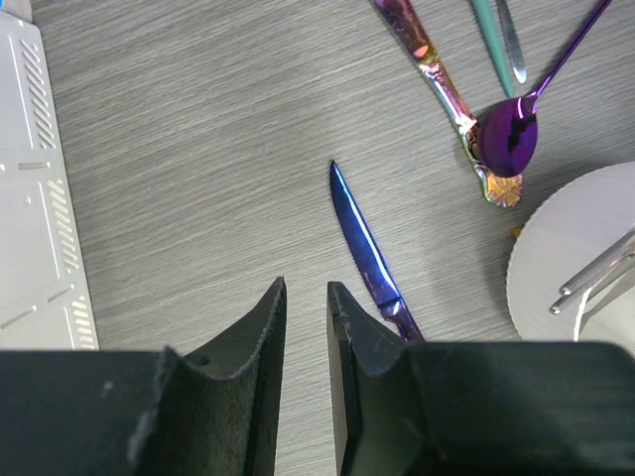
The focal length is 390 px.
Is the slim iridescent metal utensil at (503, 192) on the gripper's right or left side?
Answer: Right.
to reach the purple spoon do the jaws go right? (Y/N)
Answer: Y.
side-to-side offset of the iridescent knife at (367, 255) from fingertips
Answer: Right 1.5 in.
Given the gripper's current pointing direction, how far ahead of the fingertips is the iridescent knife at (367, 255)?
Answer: 3.2 in.
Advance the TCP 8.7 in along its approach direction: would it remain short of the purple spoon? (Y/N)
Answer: N.
